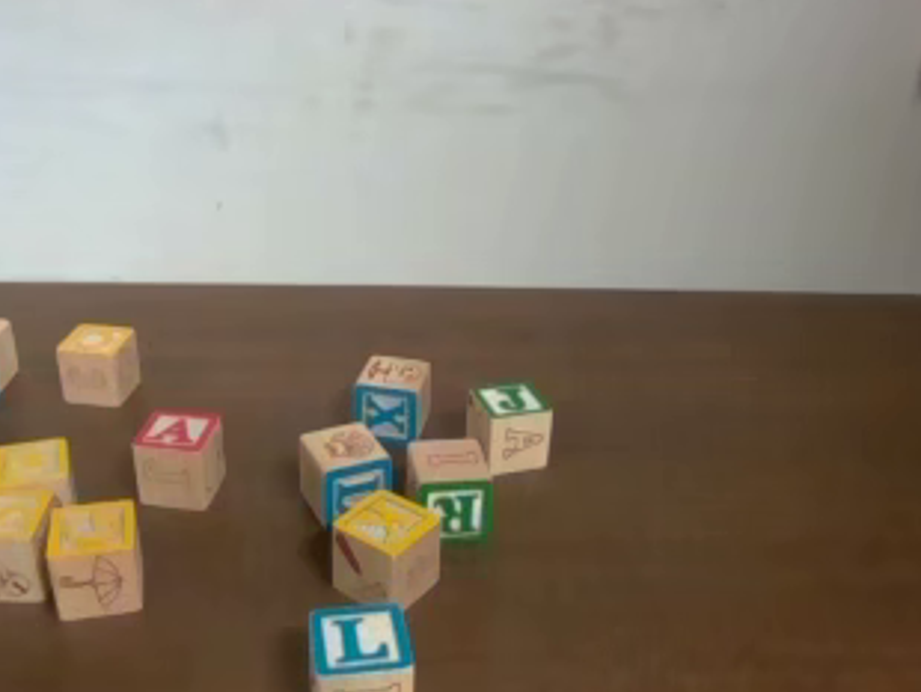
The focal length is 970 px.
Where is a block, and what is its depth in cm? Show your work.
Location: (363, 640)
Edge pixels: (314, 677), (414, 669)
Size in pixels = √((414 − 314)² + (677 − 669)²) = 100 px
Real size ≈ 3.1 cm
Distance from the camera = focal length × real size ÷ size in pixels = 970 × 3.1 ÷ 100 = 30.1 cm
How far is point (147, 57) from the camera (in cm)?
56.4
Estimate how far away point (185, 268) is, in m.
0.629
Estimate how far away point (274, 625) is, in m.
0.355
